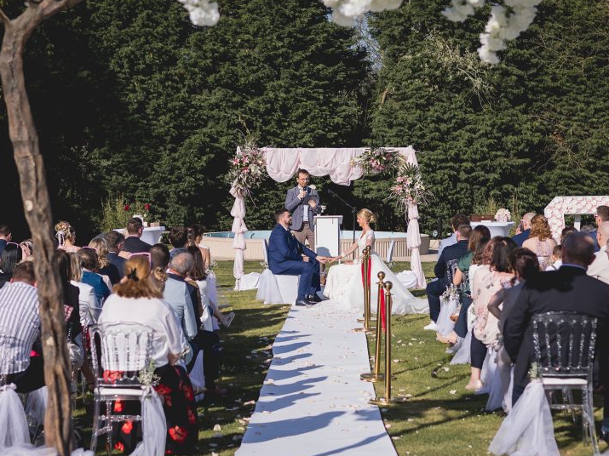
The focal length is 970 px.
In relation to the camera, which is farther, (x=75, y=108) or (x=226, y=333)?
(x=75, y=108)

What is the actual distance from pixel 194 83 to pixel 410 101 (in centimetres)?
694

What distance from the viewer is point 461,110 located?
30.3 metres

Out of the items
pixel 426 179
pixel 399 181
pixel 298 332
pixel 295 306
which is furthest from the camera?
pixel 426 179

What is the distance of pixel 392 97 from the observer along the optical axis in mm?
31751

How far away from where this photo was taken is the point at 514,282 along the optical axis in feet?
26.7

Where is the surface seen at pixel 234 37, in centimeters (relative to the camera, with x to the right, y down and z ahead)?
(-228, -620, 3183)

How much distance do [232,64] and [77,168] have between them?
603 cm

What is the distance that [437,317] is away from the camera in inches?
499

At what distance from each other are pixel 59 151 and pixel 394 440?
77.6 feet

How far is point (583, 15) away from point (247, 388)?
24493 mm

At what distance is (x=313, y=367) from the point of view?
10.2 meters

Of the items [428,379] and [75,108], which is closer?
[428,379]

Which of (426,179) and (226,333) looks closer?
(226,333)

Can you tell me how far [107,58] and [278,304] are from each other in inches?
702

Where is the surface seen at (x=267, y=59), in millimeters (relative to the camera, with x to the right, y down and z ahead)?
(-1181, -5455, 31500)

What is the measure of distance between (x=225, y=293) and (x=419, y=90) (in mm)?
15086

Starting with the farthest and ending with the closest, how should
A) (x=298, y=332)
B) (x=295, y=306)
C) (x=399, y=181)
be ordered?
(x=399, y=181)
(x=295, y=306)
(x=298, y=332)

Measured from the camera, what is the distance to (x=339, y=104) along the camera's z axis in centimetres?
3183

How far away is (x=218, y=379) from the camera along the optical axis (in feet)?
32.1

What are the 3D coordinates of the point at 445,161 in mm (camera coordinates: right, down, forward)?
(4382, -2084, 30334)

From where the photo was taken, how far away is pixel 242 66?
31428mm

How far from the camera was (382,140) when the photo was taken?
31.1 meters
